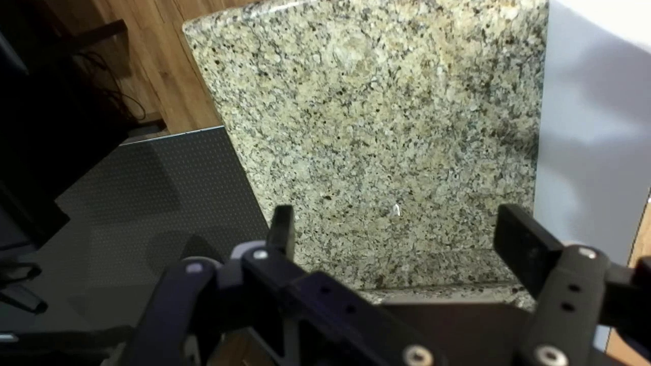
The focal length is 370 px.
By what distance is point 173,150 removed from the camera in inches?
63.80

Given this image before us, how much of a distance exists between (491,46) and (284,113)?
0.29m

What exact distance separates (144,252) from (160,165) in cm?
62.3

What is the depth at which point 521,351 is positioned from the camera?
75mm

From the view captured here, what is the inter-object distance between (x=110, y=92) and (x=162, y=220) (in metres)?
0.67

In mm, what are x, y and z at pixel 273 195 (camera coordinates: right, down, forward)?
(-96, 21, 652)

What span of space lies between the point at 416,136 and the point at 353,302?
1.625ft

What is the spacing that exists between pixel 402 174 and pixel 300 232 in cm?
22.1

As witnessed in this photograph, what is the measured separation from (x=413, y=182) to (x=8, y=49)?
41.61 inches

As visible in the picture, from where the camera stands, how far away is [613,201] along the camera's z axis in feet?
1.13

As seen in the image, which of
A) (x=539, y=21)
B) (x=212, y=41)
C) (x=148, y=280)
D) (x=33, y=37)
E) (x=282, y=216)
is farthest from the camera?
(x=148, y=280)

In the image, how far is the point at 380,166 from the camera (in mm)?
592

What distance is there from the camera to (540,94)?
0.50 meters

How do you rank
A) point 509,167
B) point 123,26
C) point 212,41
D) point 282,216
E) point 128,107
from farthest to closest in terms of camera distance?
point 128,107
point 123,26
point 509,167
point 212,41
point 282,216

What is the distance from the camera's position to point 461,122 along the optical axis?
0.53m

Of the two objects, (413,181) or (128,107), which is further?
(128,107)

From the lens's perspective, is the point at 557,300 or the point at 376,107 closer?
the point at 557,300

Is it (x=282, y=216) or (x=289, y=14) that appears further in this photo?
(x=289, y=14)

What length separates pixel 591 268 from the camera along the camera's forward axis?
4.30 inches

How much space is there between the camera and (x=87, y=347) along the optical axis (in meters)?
2.70

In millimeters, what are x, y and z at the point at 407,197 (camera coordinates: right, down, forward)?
(132, 23, 619)

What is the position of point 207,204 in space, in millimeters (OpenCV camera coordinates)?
(-572, 98, 1770)

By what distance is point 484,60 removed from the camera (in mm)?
484
